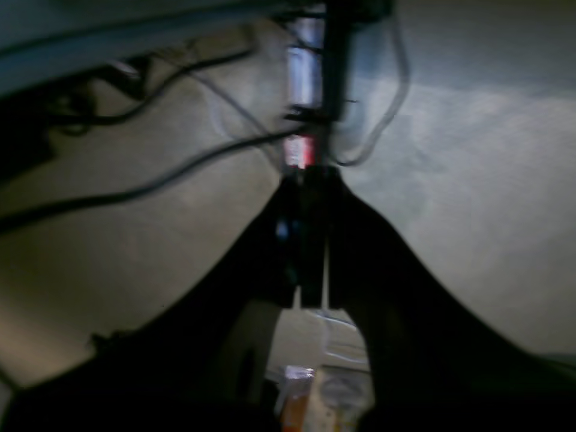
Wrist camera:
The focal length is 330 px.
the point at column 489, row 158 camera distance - 17.9 centimeters.
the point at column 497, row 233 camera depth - 20.1 centimeters.
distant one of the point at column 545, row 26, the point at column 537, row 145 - The point at column 537, row 145.
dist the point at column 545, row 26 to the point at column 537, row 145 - 5.9 centimeters.
